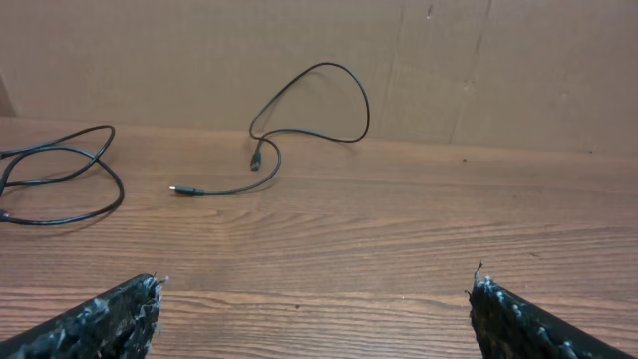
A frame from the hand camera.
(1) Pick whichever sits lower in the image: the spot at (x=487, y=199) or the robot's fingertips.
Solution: The robot's fingertips.
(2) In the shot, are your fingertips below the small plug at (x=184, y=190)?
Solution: Yes.
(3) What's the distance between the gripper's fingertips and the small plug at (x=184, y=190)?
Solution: 366 mm.
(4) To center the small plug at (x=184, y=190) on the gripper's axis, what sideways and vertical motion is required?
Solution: Left: 174 mm, then down: 124 mm.
